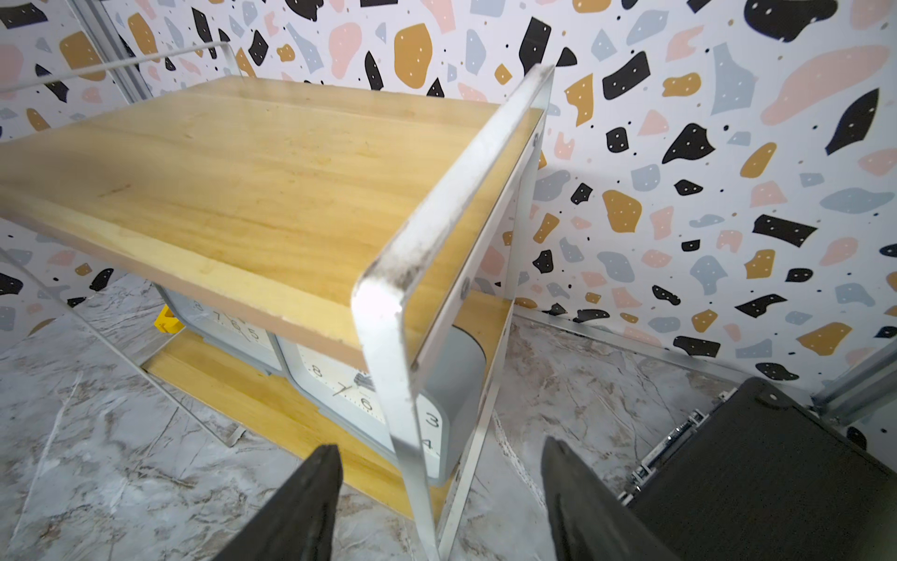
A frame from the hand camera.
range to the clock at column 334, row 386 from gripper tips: 0.17 m
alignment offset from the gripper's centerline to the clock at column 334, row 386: left 0.08 m; down 0.09 m
